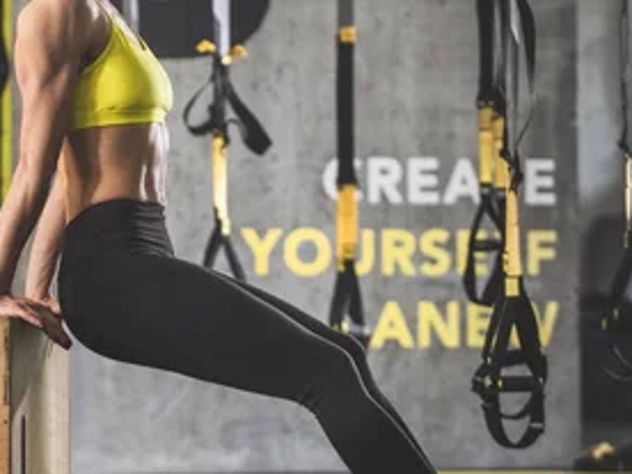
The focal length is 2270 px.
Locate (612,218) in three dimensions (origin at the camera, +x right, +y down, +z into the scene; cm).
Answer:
(194, -12, 1502)

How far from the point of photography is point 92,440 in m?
7.49

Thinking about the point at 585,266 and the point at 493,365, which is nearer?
the point at 493,365

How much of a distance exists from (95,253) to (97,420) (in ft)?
11.9

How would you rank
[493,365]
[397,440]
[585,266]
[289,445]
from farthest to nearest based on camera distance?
[585,266], [289,445], [493,365], [397,440]

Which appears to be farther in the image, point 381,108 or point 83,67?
point 381,108

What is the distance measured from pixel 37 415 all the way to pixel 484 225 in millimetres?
3543

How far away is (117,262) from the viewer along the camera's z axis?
3899 millimetres

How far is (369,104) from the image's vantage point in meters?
7.79

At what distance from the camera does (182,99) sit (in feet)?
24.7

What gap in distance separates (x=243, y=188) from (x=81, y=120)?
369 cm

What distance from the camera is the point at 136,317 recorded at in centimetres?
388

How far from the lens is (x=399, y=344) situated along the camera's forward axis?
778cm

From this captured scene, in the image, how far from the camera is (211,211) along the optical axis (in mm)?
7642

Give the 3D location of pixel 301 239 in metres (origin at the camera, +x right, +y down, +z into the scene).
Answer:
(-0.05, 0.01, 7.70)

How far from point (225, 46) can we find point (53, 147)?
242 centimetres

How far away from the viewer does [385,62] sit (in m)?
7.82

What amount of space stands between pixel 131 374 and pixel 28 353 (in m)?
3.24

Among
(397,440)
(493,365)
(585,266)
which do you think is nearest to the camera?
(397,440)

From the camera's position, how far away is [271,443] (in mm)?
7611

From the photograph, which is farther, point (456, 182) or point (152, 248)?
point (456, 182)

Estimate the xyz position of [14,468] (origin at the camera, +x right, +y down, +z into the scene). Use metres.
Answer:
(-0.55, 0.43, 4.16)

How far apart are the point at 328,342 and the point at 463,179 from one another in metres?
3.97
